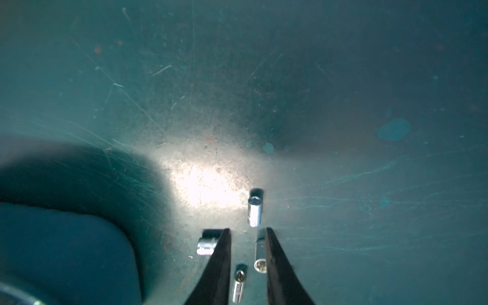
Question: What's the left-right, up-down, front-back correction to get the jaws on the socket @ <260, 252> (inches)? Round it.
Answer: Right by 0 inches, down by 2 inches and forward by 1 inch.

